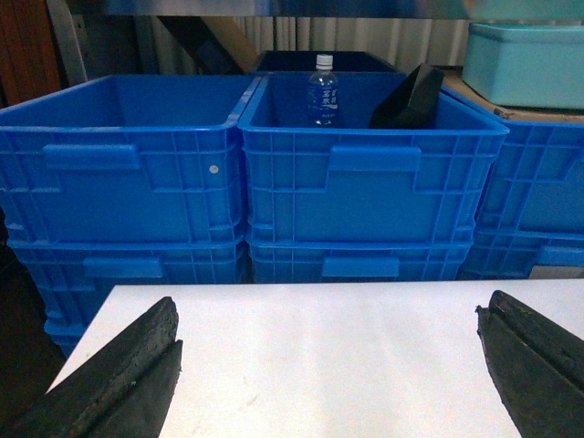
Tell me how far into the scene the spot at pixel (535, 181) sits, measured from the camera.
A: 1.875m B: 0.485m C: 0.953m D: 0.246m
B
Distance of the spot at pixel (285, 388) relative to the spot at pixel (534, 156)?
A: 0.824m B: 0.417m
B
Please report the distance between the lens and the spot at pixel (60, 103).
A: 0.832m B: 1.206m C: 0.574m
C
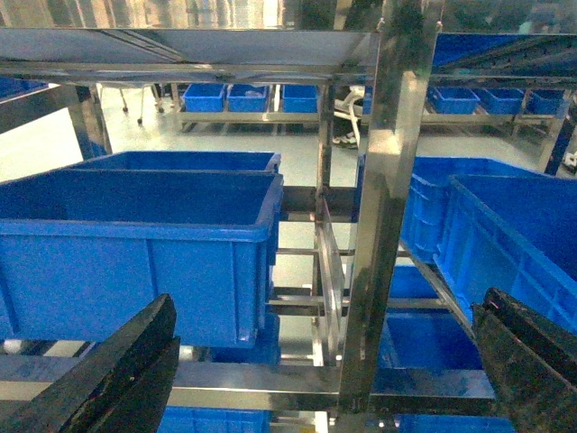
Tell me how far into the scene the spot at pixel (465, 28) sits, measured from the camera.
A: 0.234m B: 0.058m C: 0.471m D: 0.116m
A
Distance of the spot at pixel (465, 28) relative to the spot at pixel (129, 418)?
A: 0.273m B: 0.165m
A
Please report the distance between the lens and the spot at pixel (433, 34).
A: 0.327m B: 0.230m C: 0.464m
B
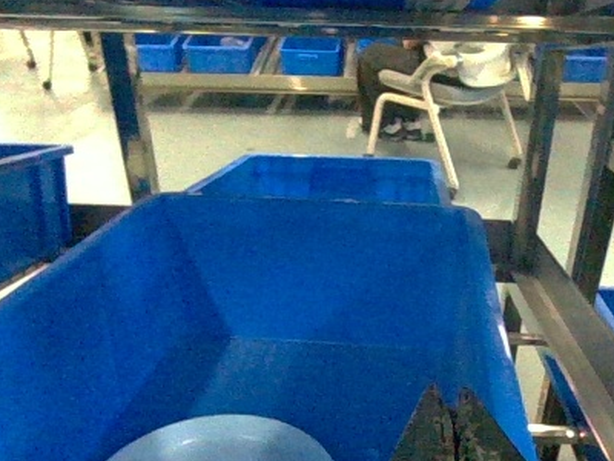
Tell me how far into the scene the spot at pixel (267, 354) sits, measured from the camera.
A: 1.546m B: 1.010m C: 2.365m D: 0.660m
D
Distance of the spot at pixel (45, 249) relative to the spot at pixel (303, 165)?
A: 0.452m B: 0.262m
A
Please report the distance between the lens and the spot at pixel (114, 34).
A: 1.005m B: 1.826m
A
